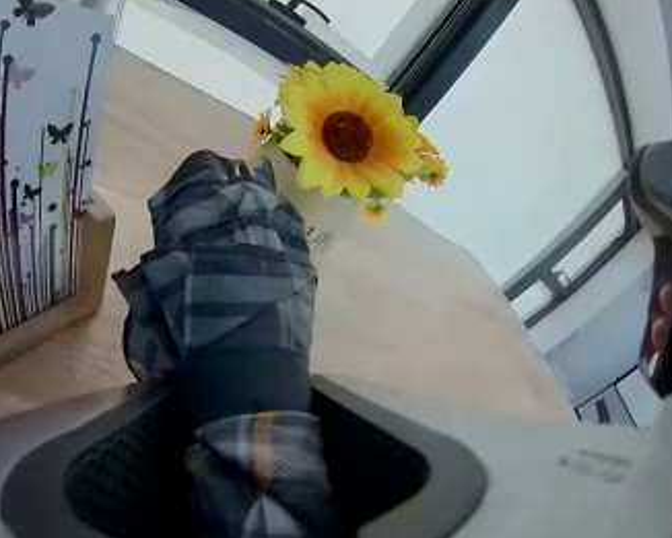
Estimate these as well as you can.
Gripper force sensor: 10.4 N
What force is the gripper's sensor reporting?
10.4 N
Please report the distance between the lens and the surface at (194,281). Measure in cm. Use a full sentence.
The estimated depth of the surface at (194,281) from the camera is 8.8 centimetres.
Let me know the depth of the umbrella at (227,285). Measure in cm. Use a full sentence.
The umbrella at (227,285) has a depth from the camera of 9.1 centimetres.
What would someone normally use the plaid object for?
Keeping off the rain
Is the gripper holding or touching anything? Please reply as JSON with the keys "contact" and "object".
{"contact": true, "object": "folded plaid umbrella"}
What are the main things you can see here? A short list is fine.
Plaid umbrella, yellow artificial flower, butterfly-patterned item, table, window
